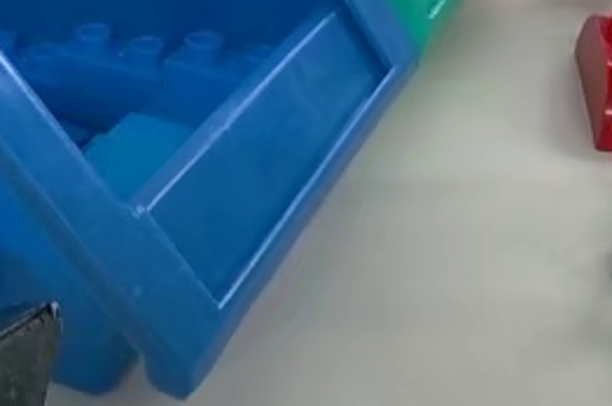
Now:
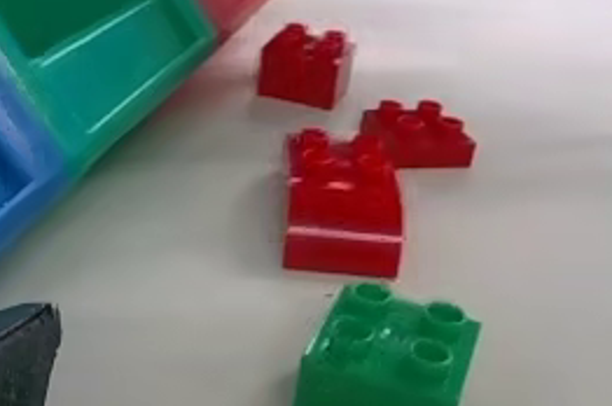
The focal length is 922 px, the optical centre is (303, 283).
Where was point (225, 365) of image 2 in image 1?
[558, 240]
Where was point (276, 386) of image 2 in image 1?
[608, 261]
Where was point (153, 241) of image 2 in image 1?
[471, 120]
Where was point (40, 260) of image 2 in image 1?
[374, 136]
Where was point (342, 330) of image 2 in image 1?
out of view
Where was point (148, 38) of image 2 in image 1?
out of view
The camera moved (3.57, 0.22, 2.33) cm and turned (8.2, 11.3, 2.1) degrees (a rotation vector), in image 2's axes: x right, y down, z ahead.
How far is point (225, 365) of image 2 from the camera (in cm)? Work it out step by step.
Match in image 1: (558, 240)
Lens distortion: small
With the camera's turn undone = (558, 240) rotated by (-8.2, -11.3, -2.1) degrees = (371, 366)
Parallax in x = 371 - 225 = 146 px
Pixels from centre = 371 - 303 = 68 px
Depth = (focal length * move right - pixels from centre * move ahead) / parallax = (922 * 3.57 - 68 * 2.33) / 146 = (3291.54 - 158.44) / 146 = 3133.1 / 146 = 21.5 cm
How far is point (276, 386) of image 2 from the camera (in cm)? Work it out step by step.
Match in image 1: (608, 261)
Lens distortion: small
With the camera's turn undone = (608, 261) rotated by (-8.2, -11.3, -2.1) degrees = (419, 384)
Parallax in x = 419 - 276 = 143 px
Pixels from centre = 419 - 303 = 116 px
Depth = (focal length * move right - pixels from centre * move ahead) / parallax = (922 * 3.57 - 116 * 2.33) / 143 = (3291.54 - 270.28) / 143 = 3021.26 / 143 = 21.1 cm
